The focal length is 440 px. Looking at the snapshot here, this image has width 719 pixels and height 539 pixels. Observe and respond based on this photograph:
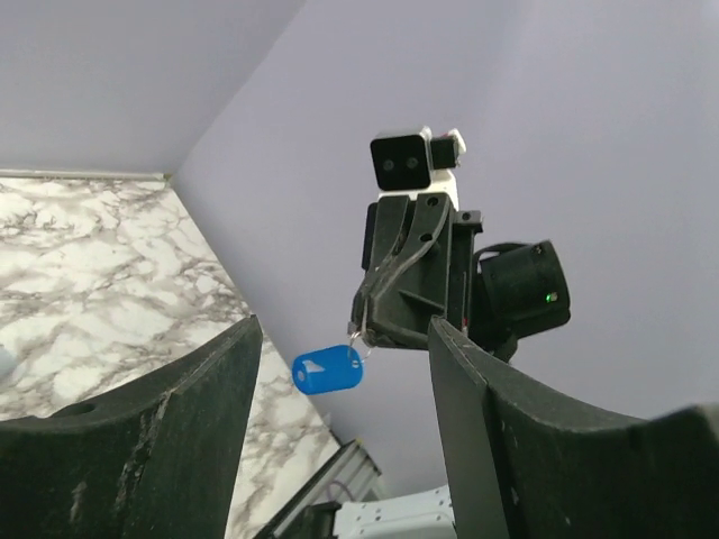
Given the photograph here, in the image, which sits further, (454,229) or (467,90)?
(467,90)

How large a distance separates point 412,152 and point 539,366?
0.580 meters

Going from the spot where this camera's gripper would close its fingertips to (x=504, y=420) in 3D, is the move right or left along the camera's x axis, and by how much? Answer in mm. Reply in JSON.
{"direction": "right", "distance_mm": 29}

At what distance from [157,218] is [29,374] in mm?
426

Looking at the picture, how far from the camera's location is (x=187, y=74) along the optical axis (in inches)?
31.98

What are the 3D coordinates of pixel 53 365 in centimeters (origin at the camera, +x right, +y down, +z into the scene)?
(-43.3, 12.7, 60.9)

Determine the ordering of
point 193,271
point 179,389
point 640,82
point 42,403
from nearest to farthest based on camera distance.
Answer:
point 179,389, point 42,403, point 640,82, point 193,271

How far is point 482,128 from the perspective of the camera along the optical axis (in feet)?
2.428

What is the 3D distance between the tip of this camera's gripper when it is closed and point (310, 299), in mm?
806

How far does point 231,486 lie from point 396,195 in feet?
0.744

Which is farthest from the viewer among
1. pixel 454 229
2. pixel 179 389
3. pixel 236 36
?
pixel 236 36

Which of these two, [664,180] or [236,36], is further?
[236,36]

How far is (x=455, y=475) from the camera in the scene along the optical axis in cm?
10.8

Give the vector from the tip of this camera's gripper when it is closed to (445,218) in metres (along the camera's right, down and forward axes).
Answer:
(0.060, -0.055, 0.133)

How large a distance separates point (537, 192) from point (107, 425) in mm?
749

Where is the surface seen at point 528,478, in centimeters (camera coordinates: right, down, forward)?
(2.3, 2.8, 6.0)

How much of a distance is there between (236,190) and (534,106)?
63.2 cm

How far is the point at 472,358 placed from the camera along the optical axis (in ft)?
0.343

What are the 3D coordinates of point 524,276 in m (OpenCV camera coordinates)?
(0.127, 0.002, 0.345)

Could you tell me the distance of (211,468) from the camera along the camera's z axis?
0.100m

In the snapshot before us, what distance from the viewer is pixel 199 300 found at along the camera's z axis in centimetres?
87.6

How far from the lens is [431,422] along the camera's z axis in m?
0.886

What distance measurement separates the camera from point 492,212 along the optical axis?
0.754 meters

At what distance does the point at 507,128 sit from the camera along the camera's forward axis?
0.723 m

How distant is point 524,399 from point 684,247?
72.1cm

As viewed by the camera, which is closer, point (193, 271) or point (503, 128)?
point (503, 128)

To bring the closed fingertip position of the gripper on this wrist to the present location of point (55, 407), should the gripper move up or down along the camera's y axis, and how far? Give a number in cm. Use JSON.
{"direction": "down", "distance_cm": 15.8}
